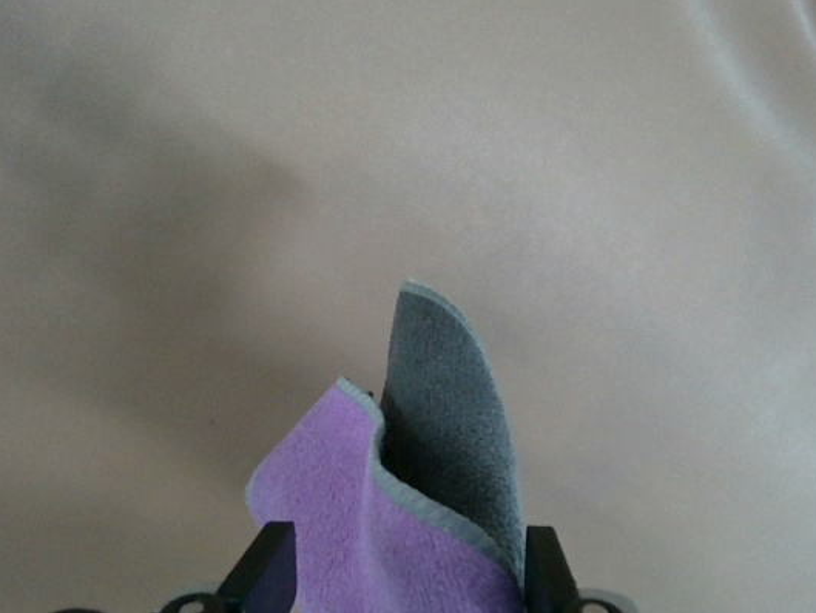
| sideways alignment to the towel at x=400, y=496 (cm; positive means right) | -0.2 |
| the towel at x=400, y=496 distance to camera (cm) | 15.3 |
